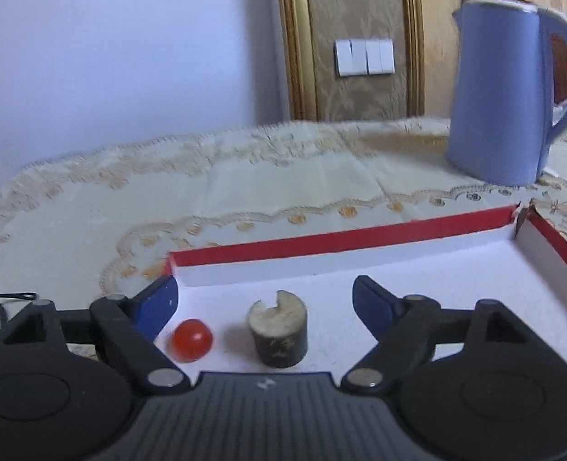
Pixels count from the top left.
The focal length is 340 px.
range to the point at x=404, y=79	33.6 inches
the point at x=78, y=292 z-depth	10.4 inches
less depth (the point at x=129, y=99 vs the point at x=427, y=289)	the point at x=427, y=289
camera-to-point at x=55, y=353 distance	2.5 inches
